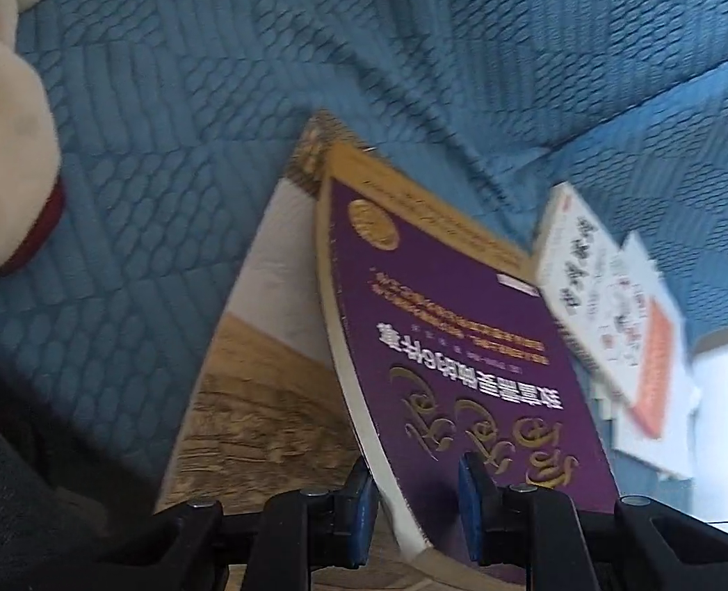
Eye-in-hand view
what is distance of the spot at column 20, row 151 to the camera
roughly 0.157 m
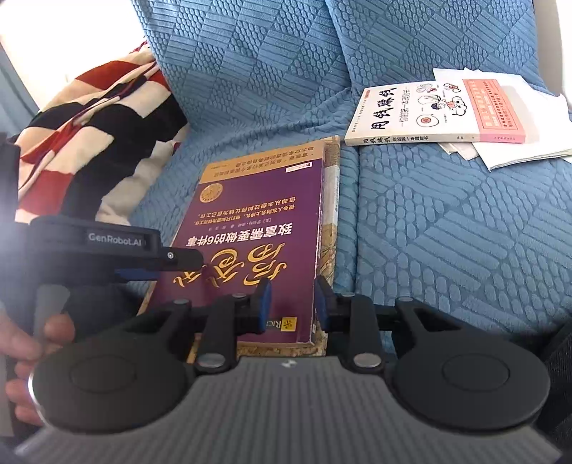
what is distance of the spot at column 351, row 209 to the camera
roughly 0.245 m
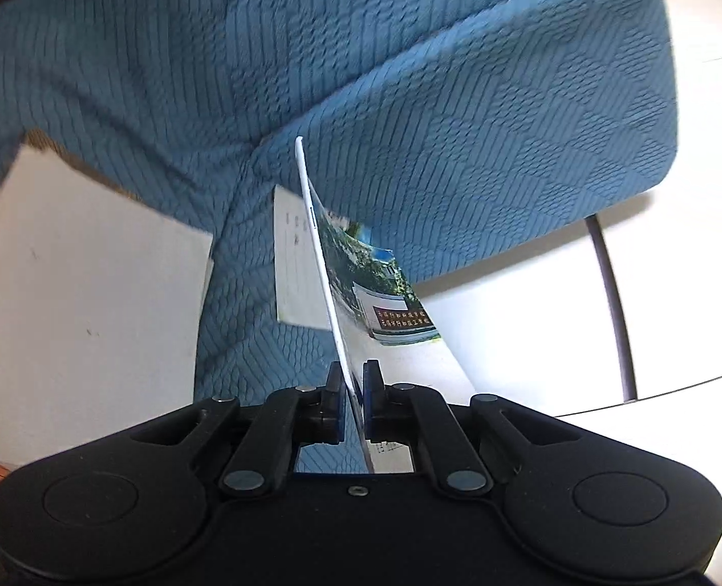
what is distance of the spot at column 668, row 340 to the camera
roughly 0.456 m
